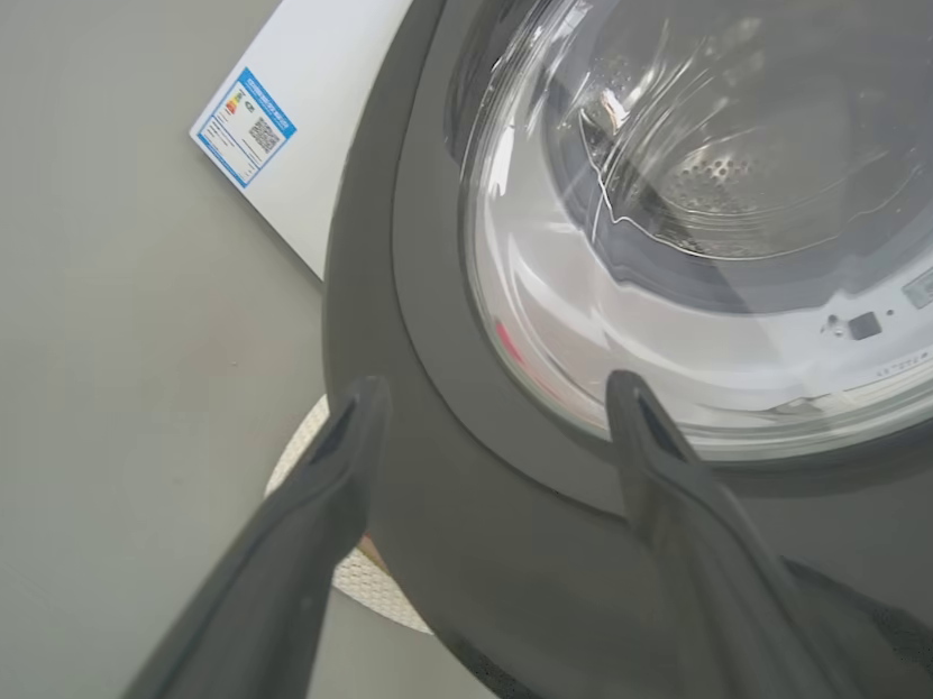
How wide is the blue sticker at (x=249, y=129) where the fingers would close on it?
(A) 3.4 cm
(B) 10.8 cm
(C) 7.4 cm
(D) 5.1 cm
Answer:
(C) 7.4 cm
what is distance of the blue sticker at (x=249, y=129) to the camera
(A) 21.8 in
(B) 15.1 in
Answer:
(A) 21.8 in
